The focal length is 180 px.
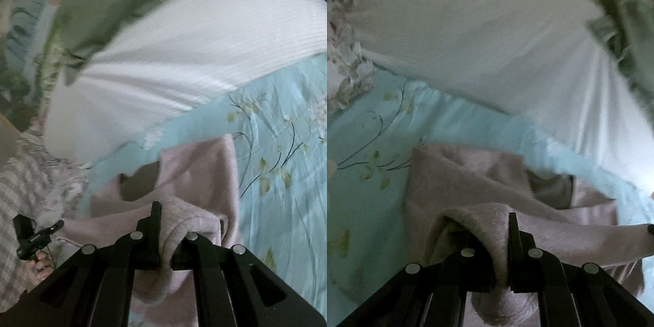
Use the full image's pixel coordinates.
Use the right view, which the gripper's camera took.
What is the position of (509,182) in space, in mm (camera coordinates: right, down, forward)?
(29, 30, 279)

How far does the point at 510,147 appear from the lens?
1.168 feet

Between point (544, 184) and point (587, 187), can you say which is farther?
point (587, 187)

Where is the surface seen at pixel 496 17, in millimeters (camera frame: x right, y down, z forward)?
(6, -263, 248)

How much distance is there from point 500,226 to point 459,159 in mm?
179

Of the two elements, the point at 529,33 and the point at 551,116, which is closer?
the point at 529,33

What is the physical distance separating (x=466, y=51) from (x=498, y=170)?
0.233 metres

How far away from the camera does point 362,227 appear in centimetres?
16.1

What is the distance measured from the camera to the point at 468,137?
32.0 centimetres

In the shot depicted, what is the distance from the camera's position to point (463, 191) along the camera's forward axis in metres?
0.235

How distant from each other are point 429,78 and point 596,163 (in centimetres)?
53.0

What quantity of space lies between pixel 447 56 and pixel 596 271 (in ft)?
1.233

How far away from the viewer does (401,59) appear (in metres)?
0.294

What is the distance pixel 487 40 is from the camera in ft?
0.932

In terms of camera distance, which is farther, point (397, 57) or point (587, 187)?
point (587, 187)

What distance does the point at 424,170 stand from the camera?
23.2 cm

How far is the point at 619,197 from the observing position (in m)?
0.473
